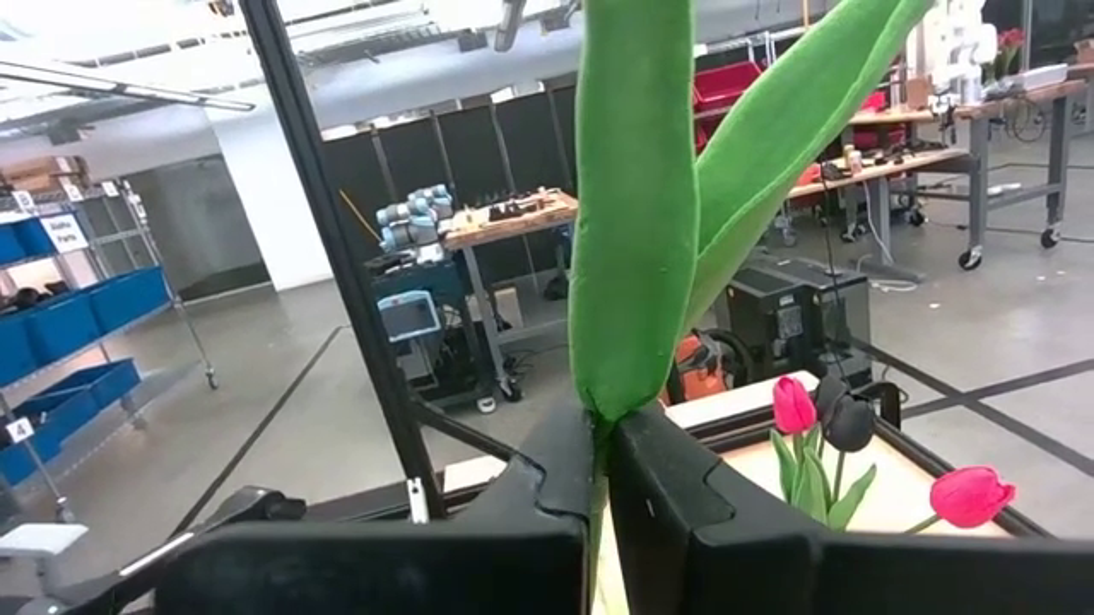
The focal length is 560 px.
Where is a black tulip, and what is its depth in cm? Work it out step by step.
Pixel: (848, 427)
Endpoints: (838, 450), (864, 402)
Size in pixels = sqrt((864 - 838)^2 + (450 - 402)^2) = 55 px
Physical size ≈ 4.2 cm
Distance from the camera = focal length * physical size / size in pixels = 560 * 4.2 / 55 = 42.8 cm
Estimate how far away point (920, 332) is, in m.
2.830
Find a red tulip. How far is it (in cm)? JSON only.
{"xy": [970, 496], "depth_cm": 35.4}
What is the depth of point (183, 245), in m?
5.014
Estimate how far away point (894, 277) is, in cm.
352.0
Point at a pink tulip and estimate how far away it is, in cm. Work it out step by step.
Pixel: (795, 410)
Endpoints: (794, 380), (794, 433)
Size in pixels = 433 - 380 = 53 px
Physical size ≈ 4.3 cm
Distance from the camera = focal length * physical size / size in pixels = 560 * 4.3 / 53 = 45.4 cm
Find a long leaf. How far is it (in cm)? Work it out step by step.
Pixel: (788, 118)
Endpoints: (733, 107), (808, 163)
Size in pixels = sqrt((808 - 733)^2 + (163 - 107)^2) = 94 px
Physical size ≈ 2.0 cm
Distance from the camera = focal length * physical size / size in pixels = 560 * 2.0 / 94 = 11.9 cm
